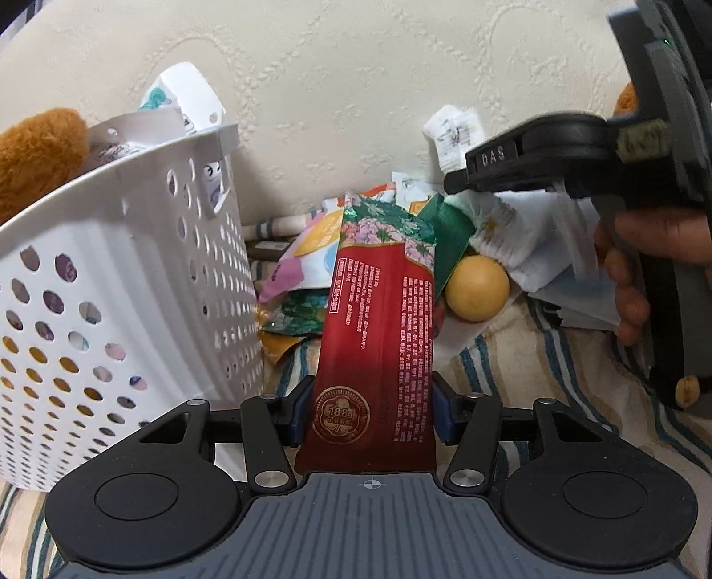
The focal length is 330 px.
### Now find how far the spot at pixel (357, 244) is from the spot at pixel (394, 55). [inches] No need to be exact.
9 in

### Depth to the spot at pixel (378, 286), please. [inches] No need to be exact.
6 in

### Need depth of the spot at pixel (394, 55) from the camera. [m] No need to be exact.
0.25 m

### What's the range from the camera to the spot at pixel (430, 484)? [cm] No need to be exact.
6 cm

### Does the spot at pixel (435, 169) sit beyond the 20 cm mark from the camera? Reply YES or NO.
YES

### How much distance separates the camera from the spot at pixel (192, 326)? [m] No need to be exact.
0.09 m

